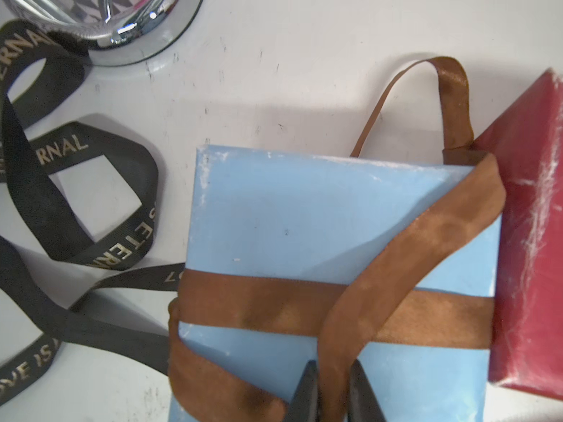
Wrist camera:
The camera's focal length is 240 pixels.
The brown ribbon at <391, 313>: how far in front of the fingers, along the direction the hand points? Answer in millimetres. Close to 7 millimetres.
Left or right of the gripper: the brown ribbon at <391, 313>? Hmm, right.
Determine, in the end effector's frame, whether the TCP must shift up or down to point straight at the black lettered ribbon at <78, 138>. To aim directly at the black lettered ribbon at <78, 138>, the end effector must shift, in its own frame, up.
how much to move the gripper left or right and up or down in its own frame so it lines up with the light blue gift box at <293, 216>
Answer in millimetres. The sideways and vertical offset from the gripper's axis to the light blue gift box at <293, 216> is 8 millimetres to the left and 45 millimetres up.
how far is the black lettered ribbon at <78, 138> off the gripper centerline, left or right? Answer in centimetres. 17.4 centimetres to the left, more or less.
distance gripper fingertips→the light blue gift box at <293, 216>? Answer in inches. The light blue gift box at <293, 216> is 2.1 inches away.
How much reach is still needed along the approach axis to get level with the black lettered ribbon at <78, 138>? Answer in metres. The black lettered ribbon at <78, 138>: 0.124 metres.
